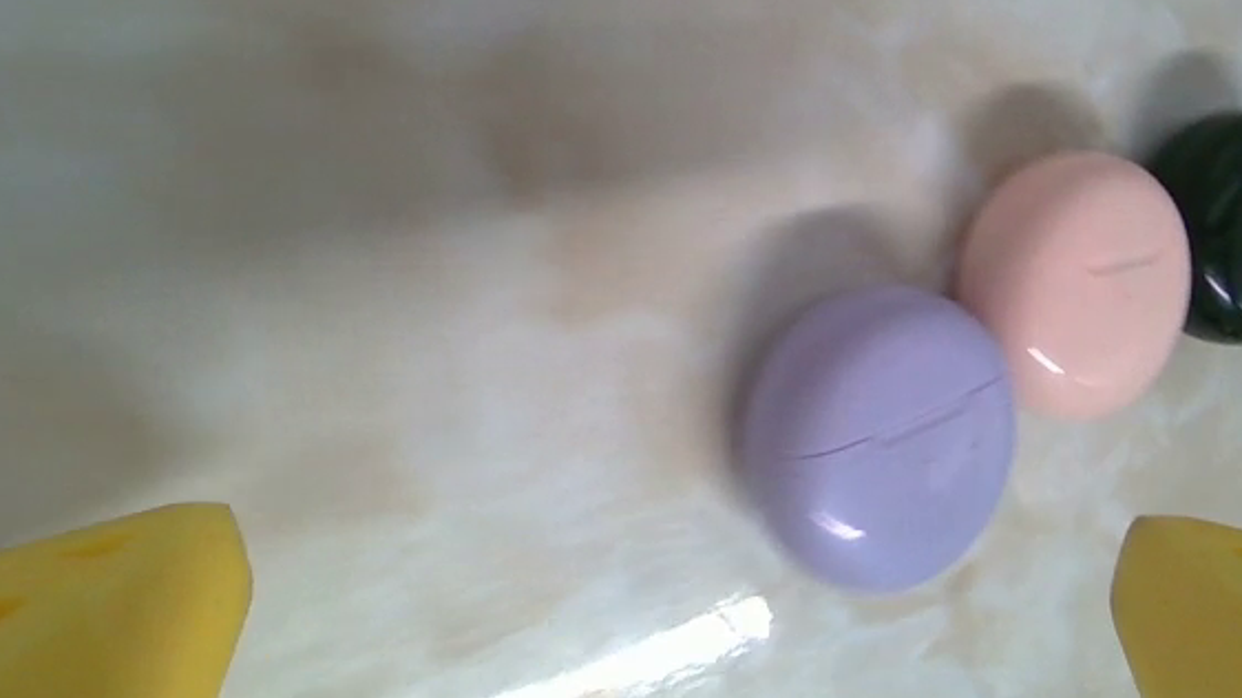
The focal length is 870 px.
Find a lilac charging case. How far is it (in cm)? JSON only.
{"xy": [878, 416], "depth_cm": 13.0}
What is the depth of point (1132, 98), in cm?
18.1
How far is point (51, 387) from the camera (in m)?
0.098
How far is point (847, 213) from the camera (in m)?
0.149
